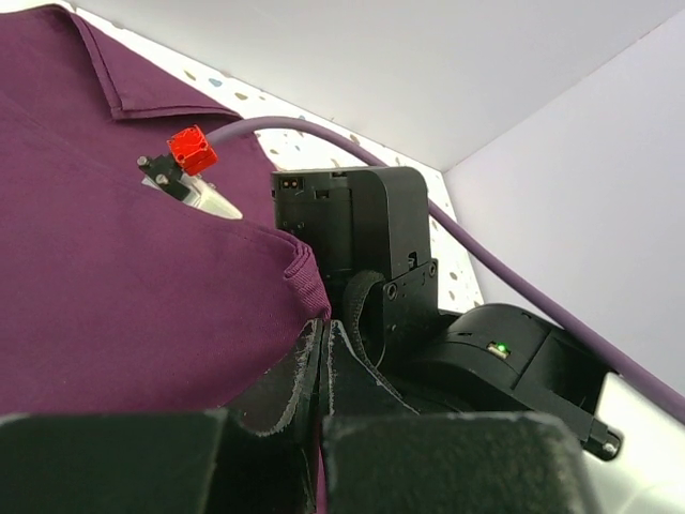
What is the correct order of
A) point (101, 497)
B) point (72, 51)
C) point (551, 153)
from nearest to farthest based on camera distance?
point (101, 497)
point (72, 51)
point (551, 153)

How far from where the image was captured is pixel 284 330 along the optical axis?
185mm

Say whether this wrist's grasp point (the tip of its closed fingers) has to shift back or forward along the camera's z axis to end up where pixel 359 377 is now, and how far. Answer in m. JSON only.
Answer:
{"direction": "back", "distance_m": 0.054}

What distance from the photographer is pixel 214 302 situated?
197mm

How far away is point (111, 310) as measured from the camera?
0.676 feet

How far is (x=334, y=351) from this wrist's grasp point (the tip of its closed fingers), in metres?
0.04

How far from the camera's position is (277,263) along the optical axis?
0.603 ft

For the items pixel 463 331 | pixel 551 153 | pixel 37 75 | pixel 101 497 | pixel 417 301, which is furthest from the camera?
pixel 551 153

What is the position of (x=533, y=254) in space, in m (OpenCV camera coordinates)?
(0.279, -0.009, 0.630)

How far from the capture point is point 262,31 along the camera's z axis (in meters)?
0.44

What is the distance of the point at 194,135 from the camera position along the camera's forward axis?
0.690 ft

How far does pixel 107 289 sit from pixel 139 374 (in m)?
0.05

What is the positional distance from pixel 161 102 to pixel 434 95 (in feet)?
1.20

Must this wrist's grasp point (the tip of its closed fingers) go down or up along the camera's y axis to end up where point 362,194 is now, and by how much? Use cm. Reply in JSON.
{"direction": "up", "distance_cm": 5.0}

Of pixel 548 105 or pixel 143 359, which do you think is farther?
pixel 548 105

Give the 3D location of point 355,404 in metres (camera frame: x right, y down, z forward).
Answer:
(0.001, 0.027, 0.079)

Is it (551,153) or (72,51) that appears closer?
(72,51)

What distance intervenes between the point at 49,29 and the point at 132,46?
73mm

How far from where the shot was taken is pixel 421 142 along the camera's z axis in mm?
671

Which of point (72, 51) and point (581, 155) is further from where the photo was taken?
point (581, 155)

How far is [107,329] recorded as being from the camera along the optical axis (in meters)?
0.20

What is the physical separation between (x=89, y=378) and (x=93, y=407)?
0.045 feet

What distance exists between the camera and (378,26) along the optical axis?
462mm

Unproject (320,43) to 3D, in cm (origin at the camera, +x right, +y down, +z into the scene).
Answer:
(-3.3, -24.6, 46.9)

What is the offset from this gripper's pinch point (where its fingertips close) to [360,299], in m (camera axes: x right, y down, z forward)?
(0.012, -0.010, 0.012)

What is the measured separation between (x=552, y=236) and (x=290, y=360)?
600mm

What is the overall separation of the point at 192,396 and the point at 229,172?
0.28 meters
